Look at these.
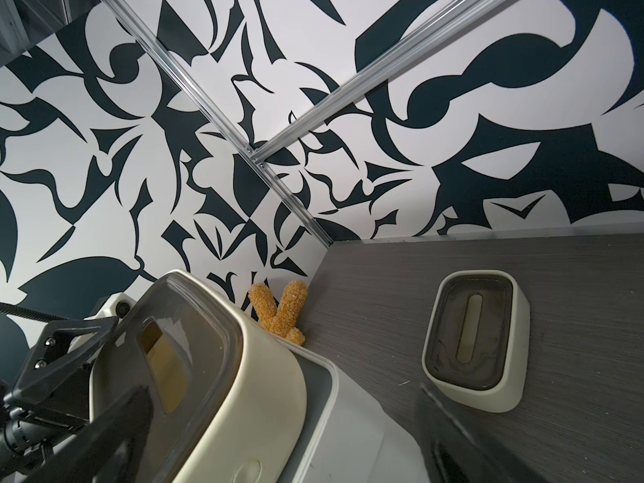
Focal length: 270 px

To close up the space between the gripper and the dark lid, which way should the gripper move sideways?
right

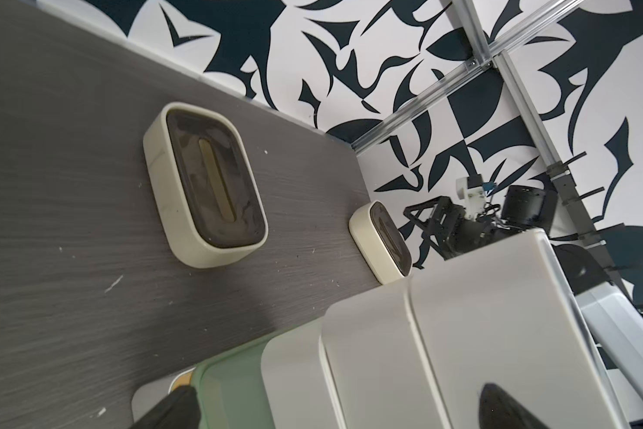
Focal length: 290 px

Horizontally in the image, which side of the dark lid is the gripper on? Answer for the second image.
right

